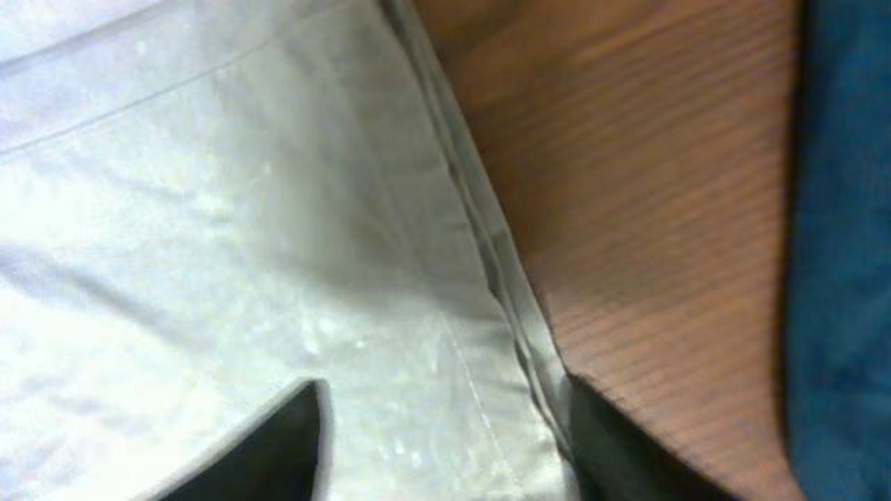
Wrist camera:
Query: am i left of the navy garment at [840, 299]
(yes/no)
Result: Yes.
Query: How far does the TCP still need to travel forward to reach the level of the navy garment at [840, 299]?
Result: That'd be 1 in.
